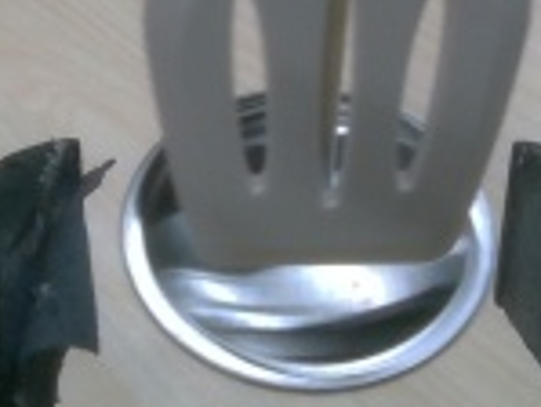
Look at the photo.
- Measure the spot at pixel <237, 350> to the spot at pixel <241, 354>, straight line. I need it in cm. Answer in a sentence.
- The distance from the spot at pixel <237, 350> to the spot at pixel <241, 354> is 0.2 cm.
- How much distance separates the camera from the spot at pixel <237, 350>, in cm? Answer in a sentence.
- The camera sees the spot at pixel <237, 350> at a depth of 28.4 cm.
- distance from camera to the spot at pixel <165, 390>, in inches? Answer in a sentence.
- Measured from the camera, the spot at pixel <165, 390> is 10.9 in away.
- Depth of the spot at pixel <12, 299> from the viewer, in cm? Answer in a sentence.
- The distance between the lens and the spot at pixel <12, 299> is 7.2 cm.
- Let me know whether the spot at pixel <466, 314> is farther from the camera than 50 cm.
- no
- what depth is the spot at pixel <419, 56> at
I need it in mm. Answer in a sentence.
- Seen from the camera, the spot at pixel <419, 56> lies at a depth of 389 mm.
